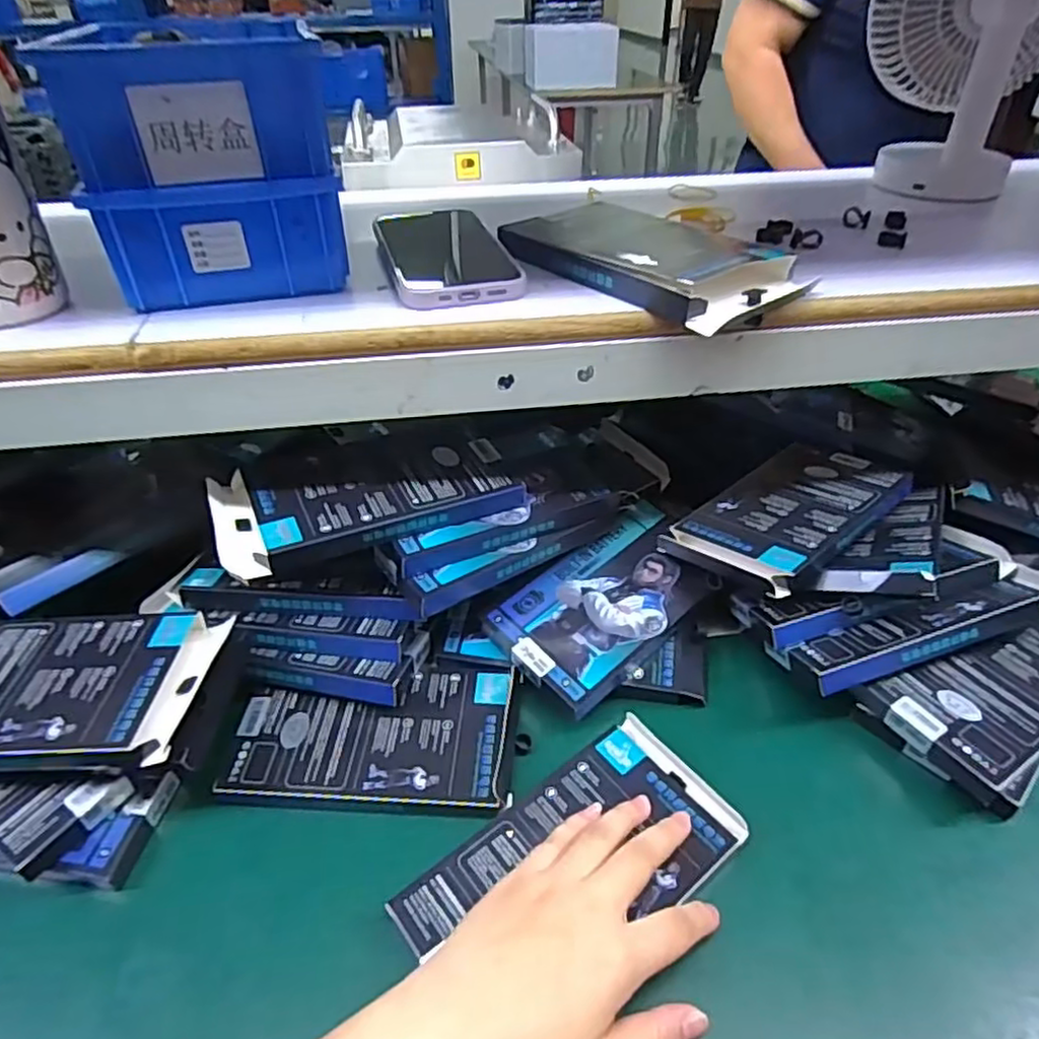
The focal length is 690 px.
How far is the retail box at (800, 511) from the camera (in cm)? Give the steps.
Edge pixels: (660, 547), (912, 476)
True size ≈ 19.0 cm
Apparent size = √((912 - 660)² + (547 - 476)²) = 262 px
Distance from the camera = focal length · true size / apparent size = 690 · 19.0 / 262 = 50.0 cm
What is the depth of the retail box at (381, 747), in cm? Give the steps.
Edge pixels: (236, 728), (512, 743)
True size ≈ 17.0 cm
Apparent size = √((512 - 236)² + (743 - 728)²) = 276 px
Distance from the camera = focal length · true size / apparent size = 690 · 17.0 / 276 = 42.5 cm
